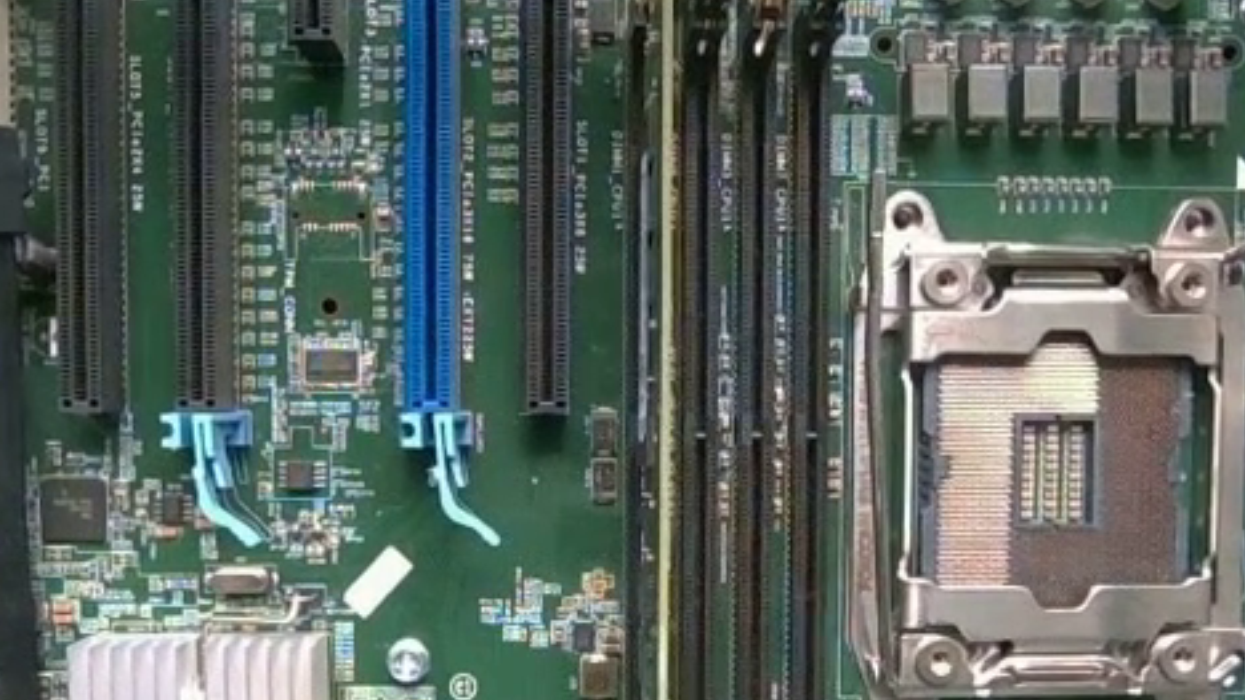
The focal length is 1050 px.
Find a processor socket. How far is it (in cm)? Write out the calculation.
Position in the image: (1068, 445)
Edges: (1045, 246), (1053, 696)
Span in the image = sqrt((1053 - 1045)^2 + (696 - 246)^2) = 450 px
True span: about 8.4 cm
Distance = focal length * true span / span in the image = 1050 * 8.4 / 450 = 19.6 cm
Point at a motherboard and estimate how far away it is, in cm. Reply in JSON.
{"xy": [647, 323], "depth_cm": 19.2}
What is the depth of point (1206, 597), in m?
0.197
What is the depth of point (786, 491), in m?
0.194
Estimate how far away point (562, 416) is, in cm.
19.4
